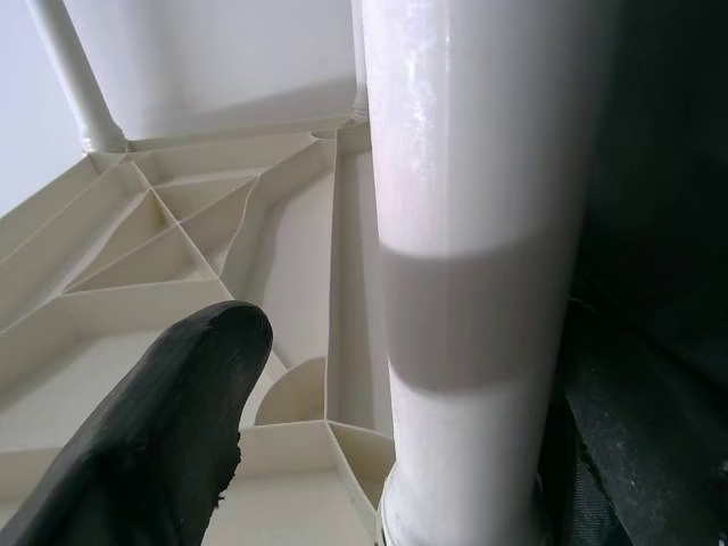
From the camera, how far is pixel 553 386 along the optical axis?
0.265 ft

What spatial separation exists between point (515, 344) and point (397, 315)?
1.9 centimetres

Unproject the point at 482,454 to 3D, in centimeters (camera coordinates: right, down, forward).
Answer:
(2.1, 3.2, 7.9)

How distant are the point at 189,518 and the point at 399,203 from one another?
0.176 feet

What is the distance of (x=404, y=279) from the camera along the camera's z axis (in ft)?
0.229

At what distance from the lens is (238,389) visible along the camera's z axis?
0.084 meters

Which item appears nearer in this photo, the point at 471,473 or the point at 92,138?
the point at 471,473

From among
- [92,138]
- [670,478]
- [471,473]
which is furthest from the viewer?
[92,138]

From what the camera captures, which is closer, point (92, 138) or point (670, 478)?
point (670, 478)

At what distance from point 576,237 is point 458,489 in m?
0.050

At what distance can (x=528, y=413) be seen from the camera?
3.02 inches

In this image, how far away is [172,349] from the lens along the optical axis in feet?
0.234

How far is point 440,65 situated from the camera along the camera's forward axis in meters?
0.054

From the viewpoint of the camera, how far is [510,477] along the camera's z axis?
0.272 ft

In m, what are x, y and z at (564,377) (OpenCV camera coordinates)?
(0.035, 0.019, 0.080)

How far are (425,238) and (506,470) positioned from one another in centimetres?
4.7

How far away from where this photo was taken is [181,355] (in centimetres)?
6.9
